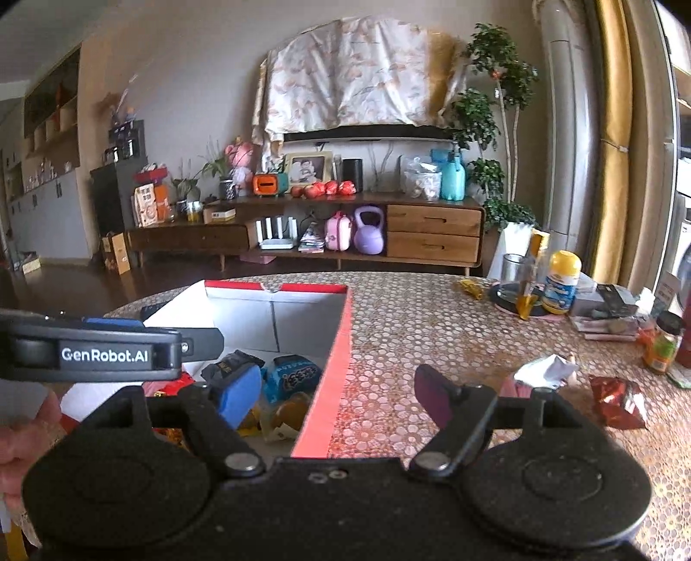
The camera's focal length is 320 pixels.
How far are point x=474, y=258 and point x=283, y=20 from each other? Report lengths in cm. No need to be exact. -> Looks like 192 cm.
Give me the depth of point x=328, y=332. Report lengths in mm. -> It's roughly 408 mm from the lens.
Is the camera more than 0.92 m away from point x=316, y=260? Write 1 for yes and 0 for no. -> 1
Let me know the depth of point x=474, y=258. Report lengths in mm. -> I'd estimate 1606 mm.
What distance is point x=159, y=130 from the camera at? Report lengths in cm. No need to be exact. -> Approximately 204 cm.
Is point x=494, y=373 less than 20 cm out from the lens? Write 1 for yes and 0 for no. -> 0
